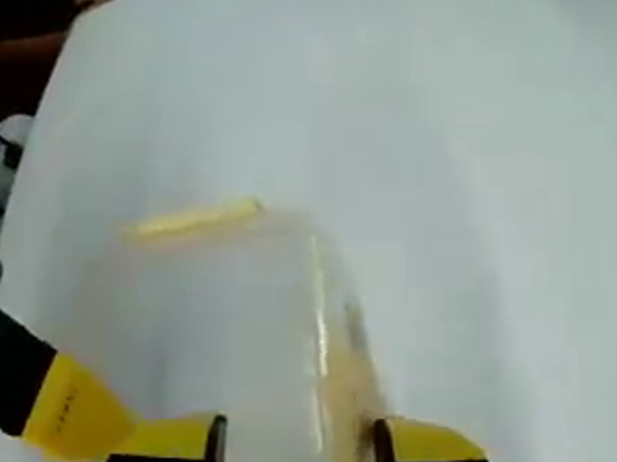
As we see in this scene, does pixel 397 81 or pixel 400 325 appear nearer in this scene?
pixel 400 325

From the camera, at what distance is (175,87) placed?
1.039ft

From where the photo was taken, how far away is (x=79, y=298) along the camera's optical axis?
248 mm

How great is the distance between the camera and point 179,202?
0.263 meters

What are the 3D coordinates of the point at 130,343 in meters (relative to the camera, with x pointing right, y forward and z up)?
(-0.099, 0.225, -0.064)

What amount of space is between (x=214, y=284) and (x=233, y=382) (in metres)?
0.055

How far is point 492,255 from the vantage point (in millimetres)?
202

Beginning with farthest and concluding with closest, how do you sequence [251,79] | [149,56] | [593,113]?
[149,56]
[251,79]
[593,113]

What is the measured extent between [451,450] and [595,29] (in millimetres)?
321

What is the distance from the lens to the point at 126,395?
211mm

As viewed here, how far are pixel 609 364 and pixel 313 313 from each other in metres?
0.150

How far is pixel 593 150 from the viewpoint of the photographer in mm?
212

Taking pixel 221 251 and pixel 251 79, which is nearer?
pixel 221 251

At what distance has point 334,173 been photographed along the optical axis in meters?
0.244

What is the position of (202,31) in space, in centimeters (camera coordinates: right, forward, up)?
(-9.1, 34.6, 17.5)

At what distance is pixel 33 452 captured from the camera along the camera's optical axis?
20.5 cm

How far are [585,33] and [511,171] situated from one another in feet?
0.496

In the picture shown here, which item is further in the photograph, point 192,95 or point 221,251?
point 192,95

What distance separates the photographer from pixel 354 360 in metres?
0.199

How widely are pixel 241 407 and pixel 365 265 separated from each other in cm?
9.4

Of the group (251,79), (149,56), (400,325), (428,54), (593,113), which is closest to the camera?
(400,325)

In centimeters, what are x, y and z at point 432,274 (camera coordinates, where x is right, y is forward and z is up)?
(6.0, 20.6, -2.1)

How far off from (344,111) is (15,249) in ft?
0.871
